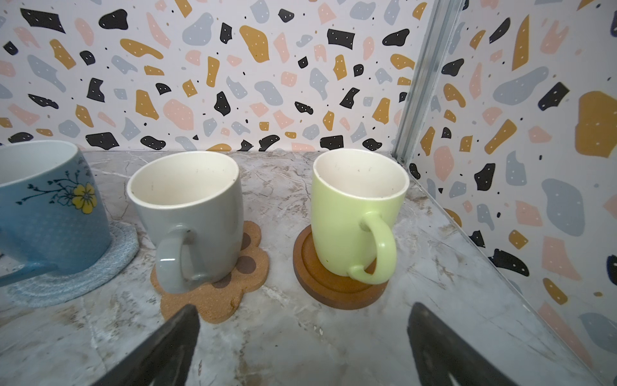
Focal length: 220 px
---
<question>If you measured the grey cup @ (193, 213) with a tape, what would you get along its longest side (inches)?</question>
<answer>4.6</answer>
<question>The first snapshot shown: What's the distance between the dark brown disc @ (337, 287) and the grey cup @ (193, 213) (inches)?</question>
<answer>5.8</answer>
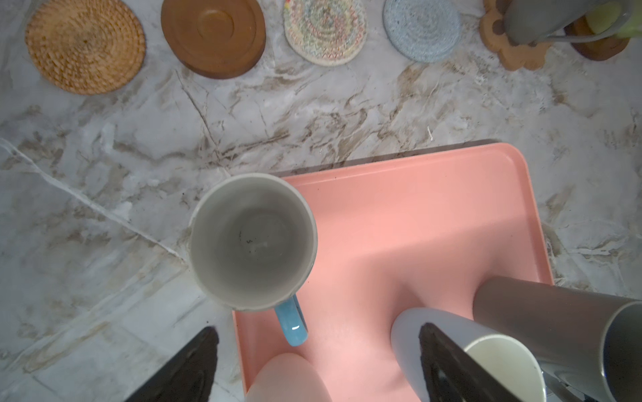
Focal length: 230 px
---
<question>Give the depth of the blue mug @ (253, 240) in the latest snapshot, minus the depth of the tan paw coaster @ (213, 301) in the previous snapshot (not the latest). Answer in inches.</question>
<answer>1.6</answer>
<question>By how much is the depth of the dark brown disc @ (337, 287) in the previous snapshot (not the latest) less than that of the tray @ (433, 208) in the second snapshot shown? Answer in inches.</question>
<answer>2.5</answer>
